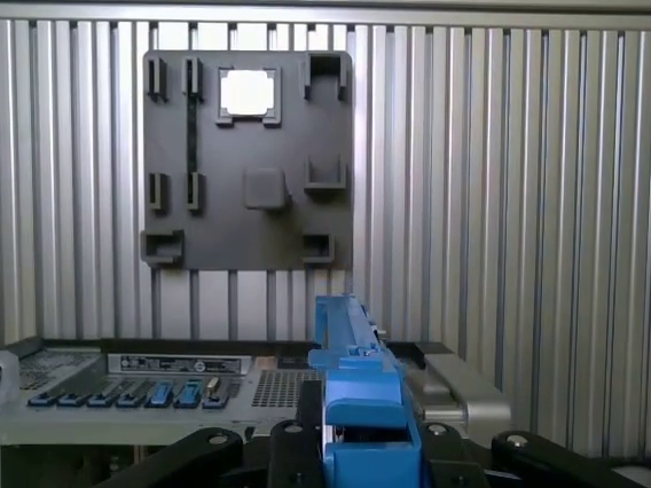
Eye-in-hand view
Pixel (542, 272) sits 47.7 cm from the camera.
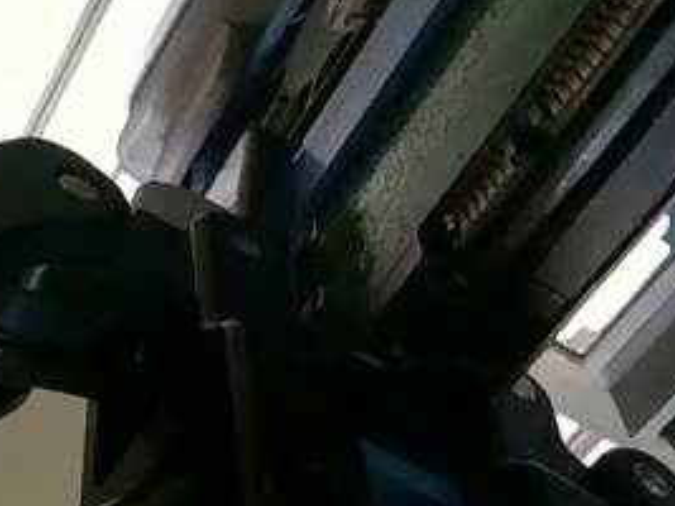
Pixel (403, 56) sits 13.9 cm from the camera.
